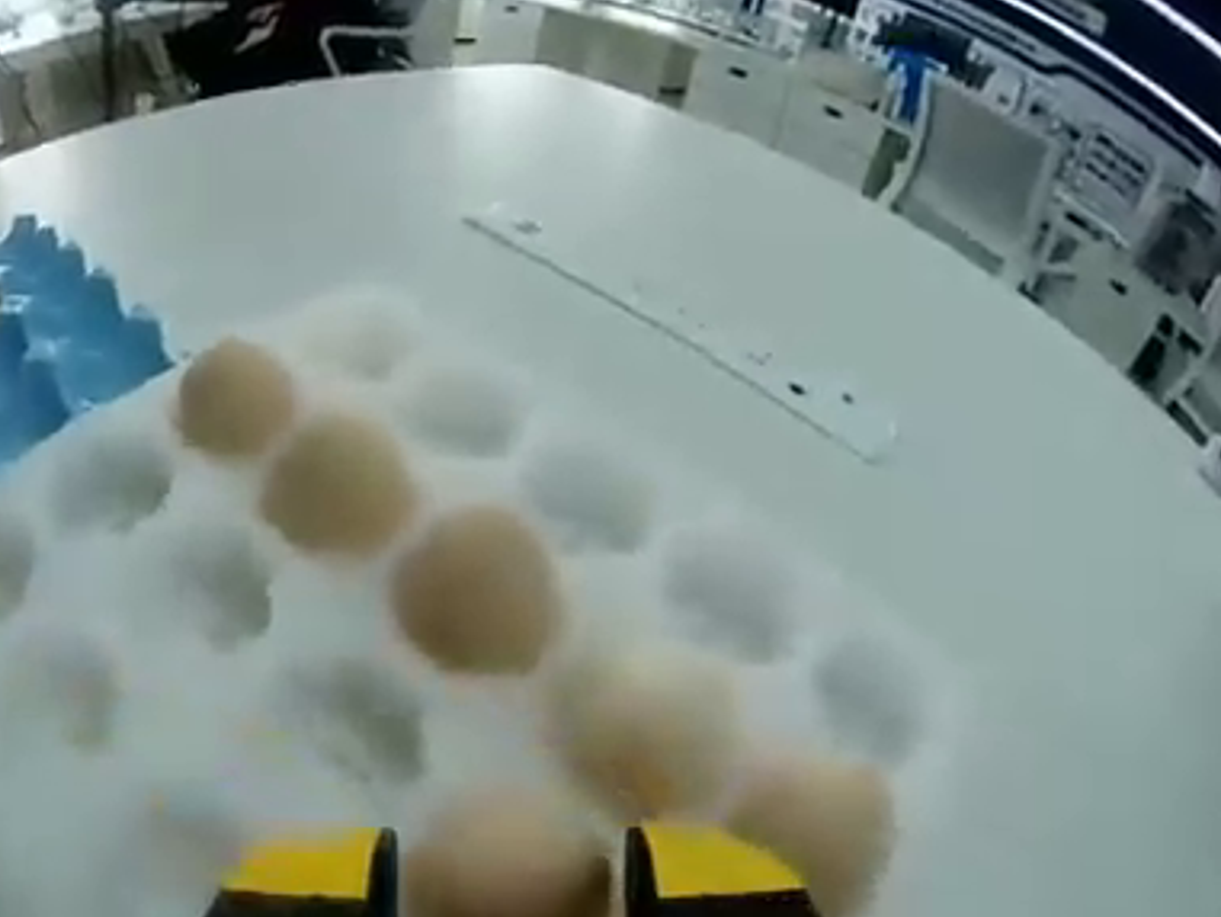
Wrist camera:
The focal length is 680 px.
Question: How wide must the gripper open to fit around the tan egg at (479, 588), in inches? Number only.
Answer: 1.6

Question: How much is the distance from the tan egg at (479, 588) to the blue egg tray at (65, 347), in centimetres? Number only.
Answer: 19.9

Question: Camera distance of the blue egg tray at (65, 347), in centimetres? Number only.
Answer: 21.9

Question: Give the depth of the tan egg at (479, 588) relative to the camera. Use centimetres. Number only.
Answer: 16.0

